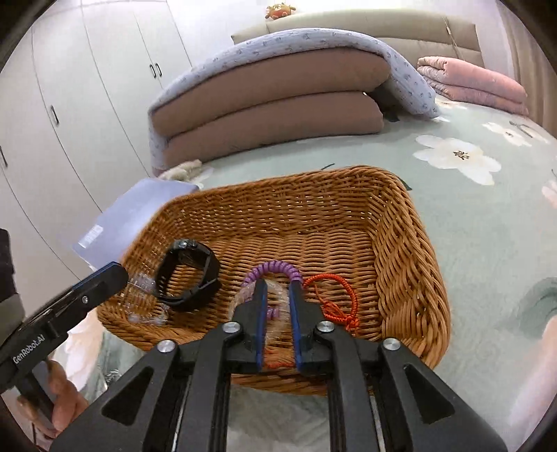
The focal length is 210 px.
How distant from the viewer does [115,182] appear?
92.3cm

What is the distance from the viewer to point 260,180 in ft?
0.743

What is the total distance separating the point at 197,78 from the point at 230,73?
8.5 cm

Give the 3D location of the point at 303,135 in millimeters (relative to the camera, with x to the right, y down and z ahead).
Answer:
(60, -222, 453)

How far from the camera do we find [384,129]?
1.375 feet

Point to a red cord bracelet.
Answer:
[334, 296]

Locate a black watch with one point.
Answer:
(189,274)

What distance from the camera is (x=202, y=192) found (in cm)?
25.0

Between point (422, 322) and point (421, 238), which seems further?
point (421, 238)

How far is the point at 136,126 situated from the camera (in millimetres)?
1008

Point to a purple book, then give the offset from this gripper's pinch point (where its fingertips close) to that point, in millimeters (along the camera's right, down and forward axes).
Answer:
(139,212), offset (-270, -74, 224)

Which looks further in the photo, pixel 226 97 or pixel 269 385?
pixel 226 97

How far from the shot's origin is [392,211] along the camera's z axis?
154mm

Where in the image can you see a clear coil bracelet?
(278, 313)

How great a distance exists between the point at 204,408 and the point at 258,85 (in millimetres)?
519

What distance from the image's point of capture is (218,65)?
37.5cm

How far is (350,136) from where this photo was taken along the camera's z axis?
0.422 meters

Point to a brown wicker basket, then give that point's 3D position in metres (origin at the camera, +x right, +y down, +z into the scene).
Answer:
(411, 264), at (0.081, 0.020, 0.111)

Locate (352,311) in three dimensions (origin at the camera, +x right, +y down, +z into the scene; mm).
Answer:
(53, 56, 137)

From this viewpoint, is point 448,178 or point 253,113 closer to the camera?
point 448,178

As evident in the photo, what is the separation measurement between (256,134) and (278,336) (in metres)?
0.449

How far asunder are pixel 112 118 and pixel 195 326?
4.346ft

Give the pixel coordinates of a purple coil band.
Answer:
[274, 269]
